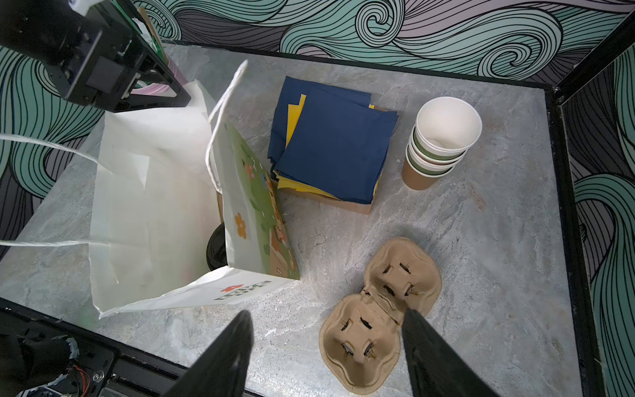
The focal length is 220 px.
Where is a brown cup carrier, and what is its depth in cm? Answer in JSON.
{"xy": [360, 341], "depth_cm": 35.6}
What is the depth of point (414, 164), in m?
0.379
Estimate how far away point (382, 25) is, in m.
0.550
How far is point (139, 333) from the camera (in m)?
0.409
